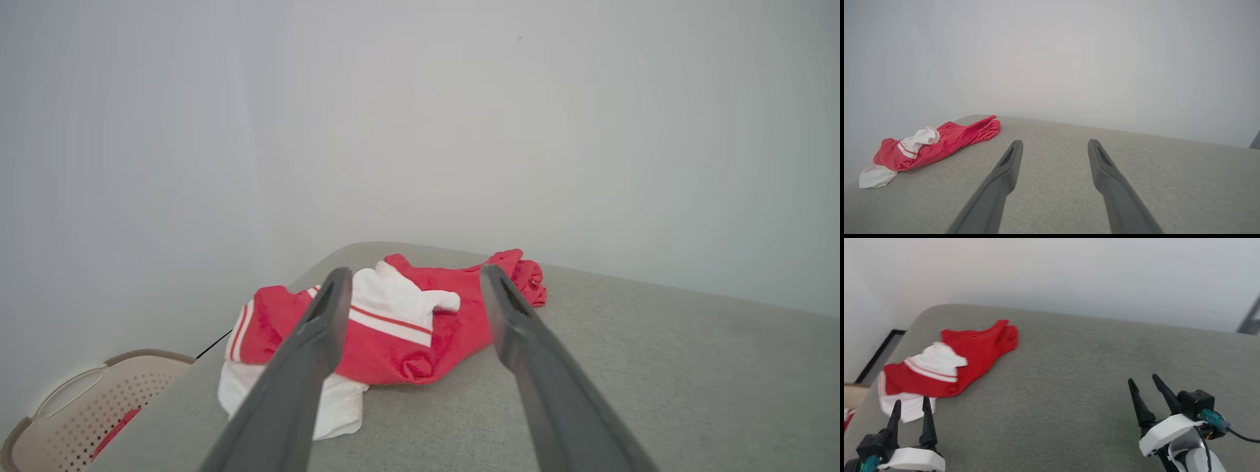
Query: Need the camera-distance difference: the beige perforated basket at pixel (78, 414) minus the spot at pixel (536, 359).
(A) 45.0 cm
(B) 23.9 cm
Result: (A) 45.0 cm
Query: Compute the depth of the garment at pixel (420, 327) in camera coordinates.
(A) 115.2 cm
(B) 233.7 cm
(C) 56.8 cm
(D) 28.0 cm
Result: (D) 28.0 cm
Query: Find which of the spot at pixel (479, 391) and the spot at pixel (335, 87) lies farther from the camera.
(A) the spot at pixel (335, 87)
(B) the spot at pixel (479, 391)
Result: (A) the spot at pixel (335, 87)
